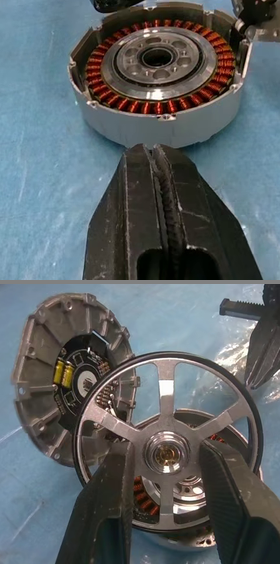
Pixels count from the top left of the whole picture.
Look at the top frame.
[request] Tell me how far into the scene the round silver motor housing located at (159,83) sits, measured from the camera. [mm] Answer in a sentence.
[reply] The round silver motor housing located at (159,83) has a depth from the camera of 156 millimeters.
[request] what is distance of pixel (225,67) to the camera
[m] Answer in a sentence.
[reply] The z-distance from the camera to pixel (225,67) is 0.157 meters.
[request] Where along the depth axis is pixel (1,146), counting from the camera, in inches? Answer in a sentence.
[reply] The depth of pixel (1,146) is 7.5 inches.
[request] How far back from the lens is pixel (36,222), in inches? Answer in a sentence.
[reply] The depth of pixel (36,222) is 6.3 inches.
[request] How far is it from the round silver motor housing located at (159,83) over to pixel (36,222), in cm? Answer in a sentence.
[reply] The straight-line distance between the round silver motor housing located at (159,83) and pixel (36,222) is 9.2 centimeters.
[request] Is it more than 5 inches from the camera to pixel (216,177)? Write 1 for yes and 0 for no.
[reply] 1
